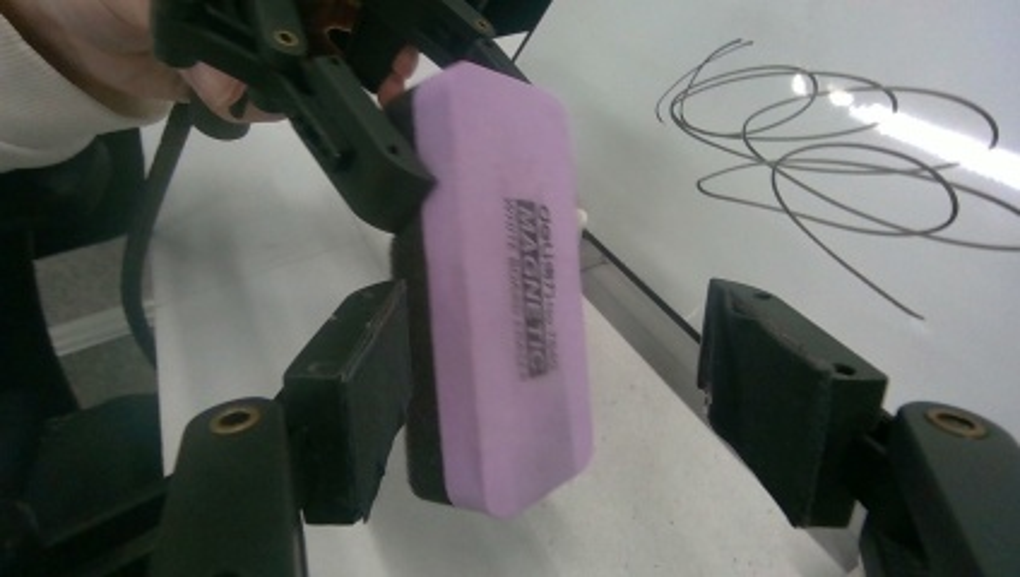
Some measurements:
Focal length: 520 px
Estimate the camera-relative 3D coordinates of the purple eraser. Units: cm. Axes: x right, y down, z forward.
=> [-0.5, -4.1, 13.0]
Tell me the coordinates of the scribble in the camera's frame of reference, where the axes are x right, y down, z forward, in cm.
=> [10.4, -4.5, 18.7]
